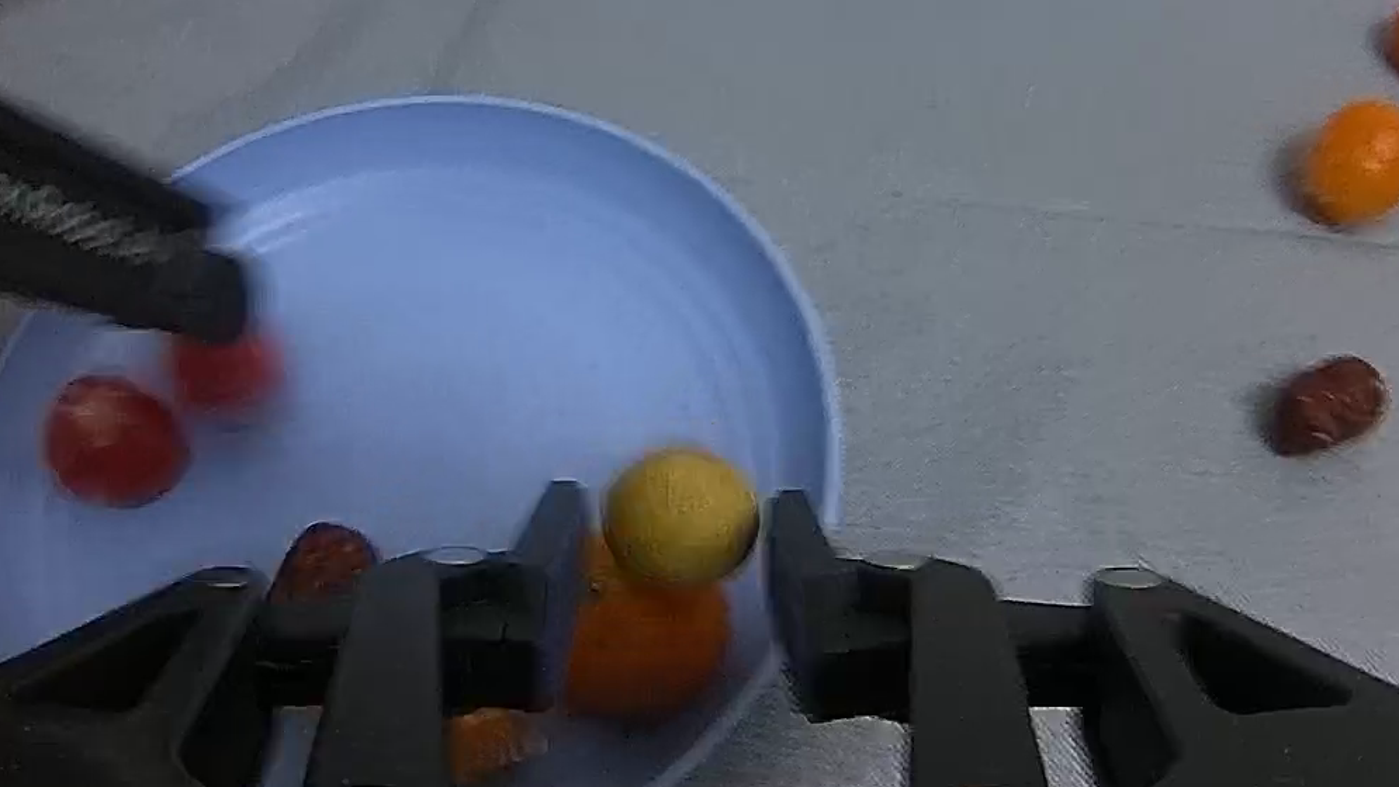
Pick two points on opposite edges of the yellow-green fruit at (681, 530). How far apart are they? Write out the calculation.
True size ≈ 1.8 cm
Edges: (681, 449), (681, 586)
Size in the image = 586 - 449 = 137 px
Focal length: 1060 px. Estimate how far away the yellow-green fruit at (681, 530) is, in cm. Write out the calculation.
Depth = focal length × true size / size in the image = 1060 × 1.8 / 137 = 13.9 cm
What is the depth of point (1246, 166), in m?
0.284
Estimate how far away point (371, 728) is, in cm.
6.7
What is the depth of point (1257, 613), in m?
0.197
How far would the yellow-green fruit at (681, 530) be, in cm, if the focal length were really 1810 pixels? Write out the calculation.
Depth = focal length × true size / size in the image = 1810 × 1.8 / 137 = 23.8 cm
